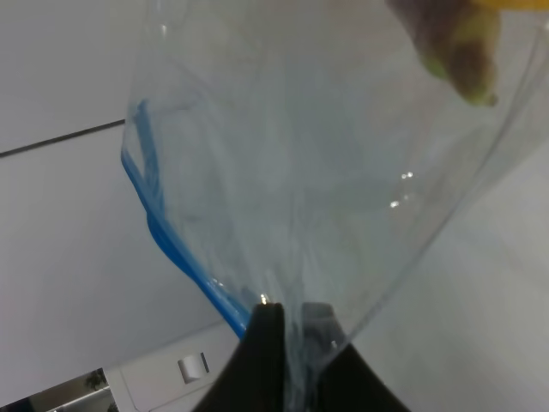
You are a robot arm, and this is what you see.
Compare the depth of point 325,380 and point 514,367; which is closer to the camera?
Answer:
Between point 325,380 and point 514,367, the lens is nearest to point 325,380.
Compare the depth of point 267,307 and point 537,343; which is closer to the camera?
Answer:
Between point 267,307 and point 537,343, the lens is nearest to point 267,307.
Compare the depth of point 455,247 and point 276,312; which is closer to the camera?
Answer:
Between point 455,247 and point 276,312, the lens is nearest to point 276,312.
